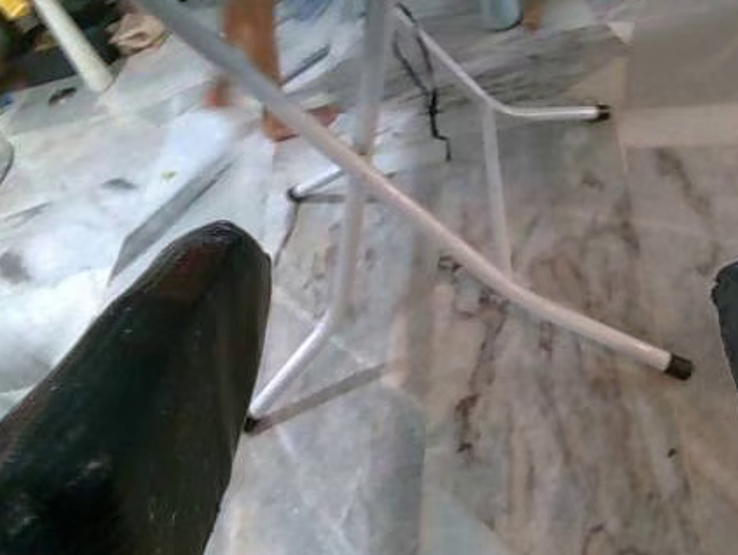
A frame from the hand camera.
Looking through the camera, the spot at (x=431, y=412) is about 953 millimetres away.
The depth of the spot at (x=2, y=239) minus the depth of the spot at (x=246, y=70) comes out to 974 millimetres.
Relative to the camera, the spot at (x=417, y=437) sits at a depth of 938 millimetres.
The spot at (x=355, y=468) has a depth from the camera of 943 millimetres.
The photo places the spot at (x=623, y=253) at a depth of 995 millimetres.
The distance from the camera to the spot at (x=526, y=468) is 852 millimetres.
